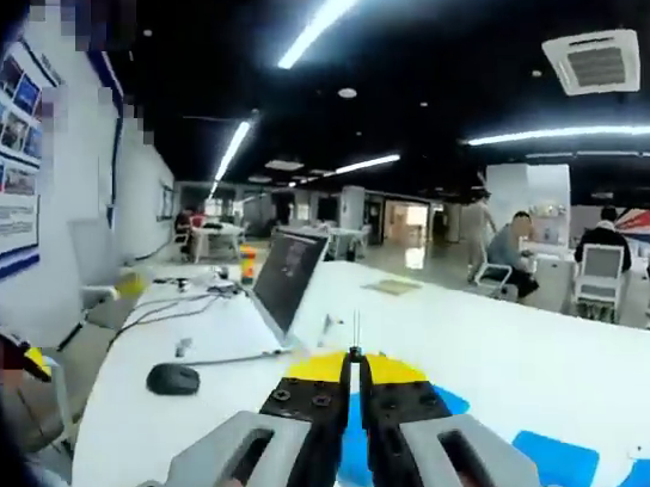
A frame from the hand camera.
**Question:** Between the open laptop near (286, 281) and the black mouse near (172, 378), how far is it? A rough figure will do. Use a full sentence.
**Answer:** Measured point to point, the black mouse near (172, 378) and the open laptop near (286, 281) are 0.3 metres apart.

**Question:** Camera-to-black mouse near (172, 378) range? A rough figure will do. Use a full sentence.
**Answer:** Relative to the camera, the black mouse near (172, 378) sits at a depth of 0.3 metres.

**Question:** Range to the open laptop near (286, 281)? A rough figure will do. Use a full sentence.
**Answer:** In this image, the depth of the open laptop near (286, 281) is roughly 0.6 metres.

**Question:** Estimate the real-world distance between the spot at pixel (286, 45) and the spot at pixel (337, 195). A rough figure will do. Use a full sentence.
**Answer:** The real-world distance between the spot at pixel (286, 45) and the spot at pixel (337, 195) is approximately 3.2 metres.

